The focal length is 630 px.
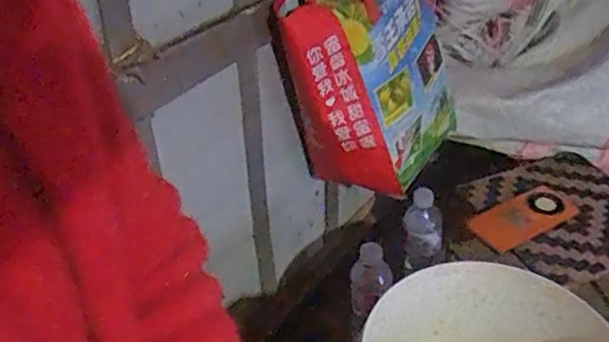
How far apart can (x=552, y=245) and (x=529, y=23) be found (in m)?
0.383

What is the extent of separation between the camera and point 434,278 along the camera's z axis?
0.730 meters

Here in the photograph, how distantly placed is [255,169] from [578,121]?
0.497 meters

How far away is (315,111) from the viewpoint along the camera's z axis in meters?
0.770

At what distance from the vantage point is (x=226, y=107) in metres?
0.742

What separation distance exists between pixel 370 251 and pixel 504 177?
23.9 cm

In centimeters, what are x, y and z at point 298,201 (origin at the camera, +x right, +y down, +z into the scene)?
(-1.0, 4.6, 96.4)

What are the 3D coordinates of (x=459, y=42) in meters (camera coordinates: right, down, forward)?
(0.247, -0.204, 1.001)

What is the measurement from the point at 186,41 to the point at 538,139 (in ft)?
1.910

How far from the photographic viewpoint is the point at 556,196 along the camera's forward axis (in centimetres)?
90.1

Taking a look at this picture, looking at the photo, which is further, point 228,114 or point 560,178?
point 560,178

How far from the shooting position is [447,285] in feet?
2.428

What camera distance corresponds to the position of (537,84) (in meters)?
0.949

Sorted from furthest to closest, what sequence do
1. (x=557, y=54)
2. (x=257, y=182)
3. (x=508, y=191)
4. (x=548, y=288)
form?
(x=557, y=54)
(x=508, y=191)
(x=257, y=182)
(x=548, y=288)

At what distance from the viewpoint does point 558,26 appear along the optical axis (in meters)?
1.048

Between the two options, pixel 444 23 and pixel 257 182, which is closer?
pixel 257 182

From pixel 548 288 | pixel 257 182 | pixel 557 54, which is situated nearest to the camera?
pixel 548 288

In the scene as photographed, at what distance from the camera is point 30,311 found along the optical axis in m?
0.358

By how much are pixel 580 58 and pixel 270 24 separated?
22.55 inches

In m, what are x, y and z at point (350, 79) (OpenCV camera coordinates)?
(0.054, -0.107, 0.740)

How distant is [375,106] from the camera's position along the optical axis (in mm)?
764

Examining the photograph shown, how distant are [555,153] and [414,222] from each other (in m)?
0.243

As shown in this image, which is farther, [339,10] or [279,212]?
[279,212]
